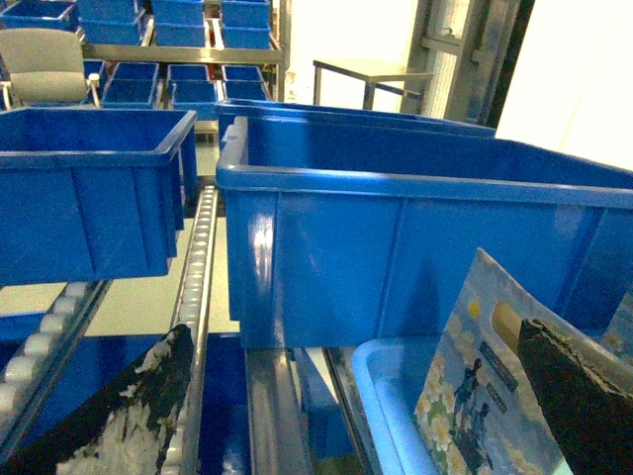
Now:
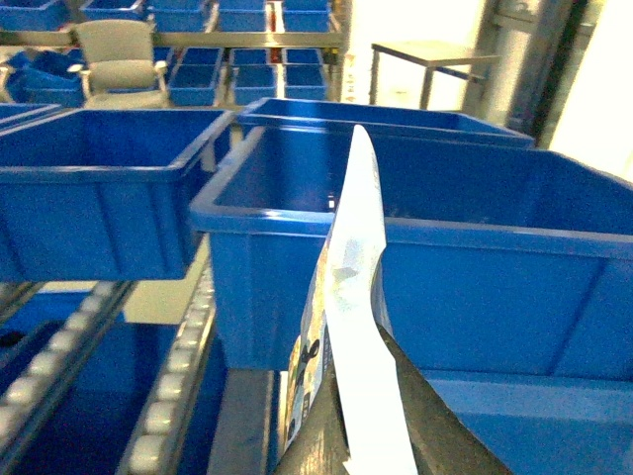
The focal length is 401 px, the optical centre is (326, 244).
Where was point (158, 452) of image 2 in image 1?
[181, 443]
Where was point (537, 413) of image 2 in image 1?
hidden
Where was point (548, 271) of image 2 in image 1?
[554, 223]
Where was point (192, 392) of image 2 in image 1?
[199, 385]
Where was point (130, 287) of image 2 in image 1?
[104, 288]
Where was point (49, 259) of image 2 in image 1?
[10, 259]
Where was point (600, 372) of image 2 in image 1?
[594, 322]
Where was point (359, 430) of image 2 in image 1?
moved
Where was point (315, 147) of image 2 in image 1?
[297, 136]
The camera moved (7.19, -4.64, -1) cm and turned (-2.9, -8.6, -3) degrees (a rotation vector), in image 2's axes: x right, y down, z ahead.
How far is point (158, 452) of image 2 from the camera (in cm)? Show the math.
Match in image 1: (181, 443)
Lens distortion: small
Corrected for the turn = (181, 443) rotated by (2.9, 8.6, 3) degrees = (240, 405)
Shift in x = 240 - 158 = 82 px
Pixels from centre = 240 - 326 = -86 px
Depth = (focal length * move right - pixels from centre * move ahead) / shift = (401 * 7.19 - (-86) * (-1)) / 82 = (2883.19 - 86) / 82 = 2797.19 / 82 = 34.1 cm
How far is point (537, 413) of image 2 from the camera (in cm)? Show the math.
Match in image 1: hidden, so can't triangulate
Depth ~ 37.2 cm
